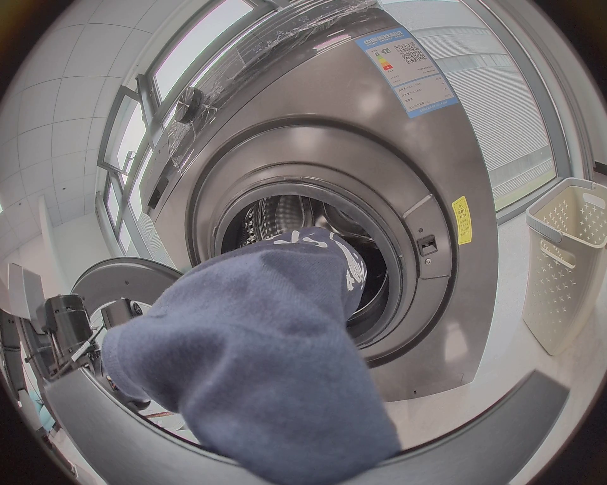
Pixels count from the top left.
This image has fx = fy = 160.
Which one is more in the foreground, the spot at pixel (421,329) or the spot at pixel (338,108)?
The spot at pixel (338,108)

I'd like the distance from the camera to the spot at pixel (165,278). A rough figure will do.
26 cm

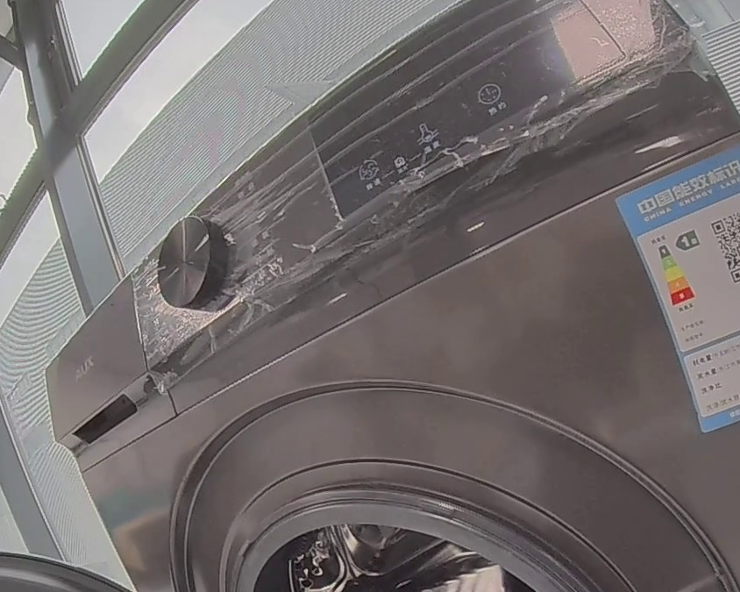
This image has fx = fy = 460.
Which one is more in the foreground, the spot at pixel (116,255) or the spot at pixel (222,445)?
The spot at pixel (222,445)

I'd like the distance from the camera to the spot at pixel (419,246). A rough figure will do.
23 cm

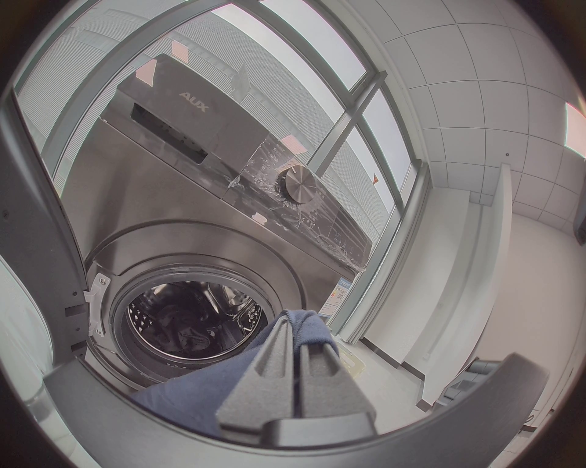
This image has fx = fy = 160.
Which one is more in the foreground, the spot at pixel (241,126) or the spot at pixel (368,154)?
The spot at pixel (241,126)

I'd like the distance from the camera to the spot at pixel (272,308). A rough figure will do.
28 cm

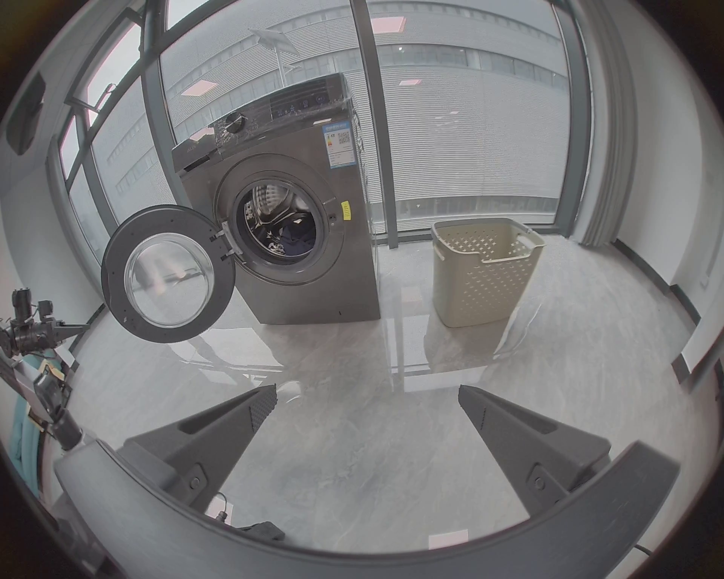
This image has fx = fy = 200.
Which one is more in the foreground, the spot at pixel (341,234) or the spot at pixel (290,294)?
The spot at pixel (341,234)

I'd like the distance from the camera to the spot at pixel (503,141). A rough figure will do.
90 cm

